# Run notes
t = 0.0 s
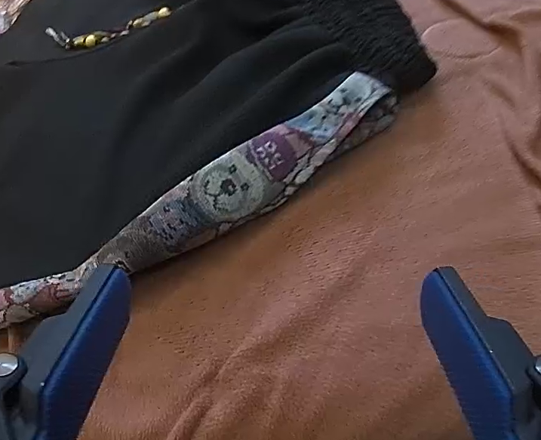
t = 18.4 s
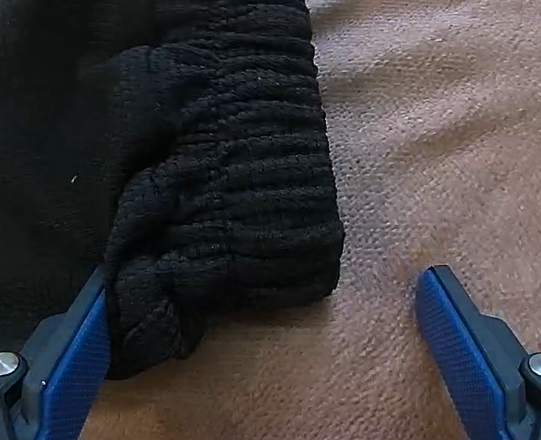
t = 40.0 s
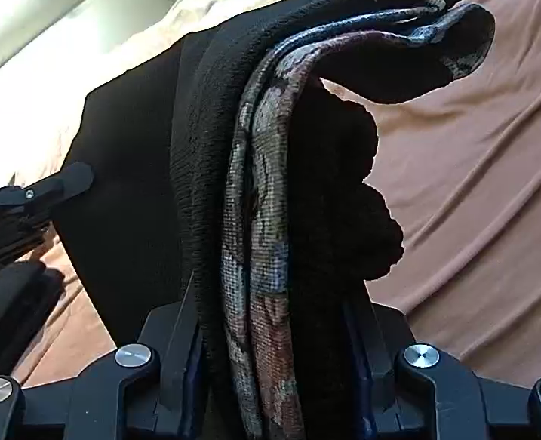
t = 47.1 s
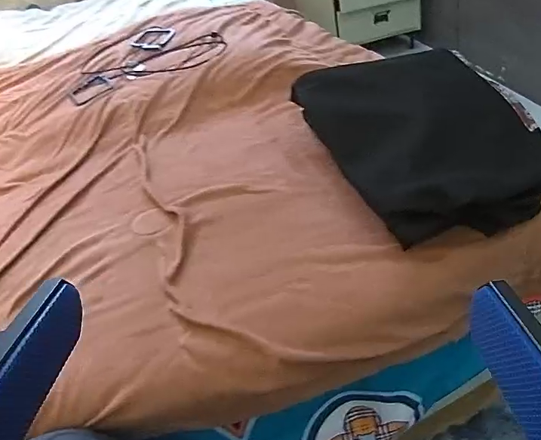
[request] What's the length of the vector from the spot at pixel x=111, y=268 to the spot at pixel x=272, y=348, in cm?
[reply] 18.1 centimetres
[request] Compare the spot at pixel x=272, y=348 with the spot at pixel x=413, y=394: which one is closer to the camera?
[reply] the spot at pixel x=272, y=348
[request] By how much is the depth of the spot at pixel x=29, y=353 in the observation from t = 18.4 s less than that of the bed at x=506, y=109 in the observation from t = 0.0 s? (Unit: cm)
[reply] 15.8 centimetres
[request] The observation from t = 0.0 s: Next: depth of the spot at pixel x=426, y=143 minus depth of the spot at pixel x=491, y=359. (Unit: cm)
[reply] 15.6 centimetres
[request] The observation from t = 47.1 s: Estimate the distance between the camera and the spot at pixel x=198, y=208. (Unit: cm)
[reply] 49.6 centimetres
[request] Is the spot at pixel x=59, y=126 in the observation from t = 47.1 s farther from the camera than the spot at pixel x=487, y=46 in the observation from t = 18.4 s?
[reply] yes
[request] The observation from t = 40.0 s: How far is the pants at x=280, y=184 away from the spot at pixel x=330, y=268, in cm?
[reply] 2.2 centimetres
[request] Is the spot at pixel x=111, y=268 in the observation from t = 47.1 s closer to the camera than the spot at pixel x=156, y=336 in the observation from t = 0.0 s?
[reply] no
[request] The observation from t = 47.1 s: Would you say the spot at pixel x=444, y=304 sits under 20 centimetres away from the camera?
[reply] no
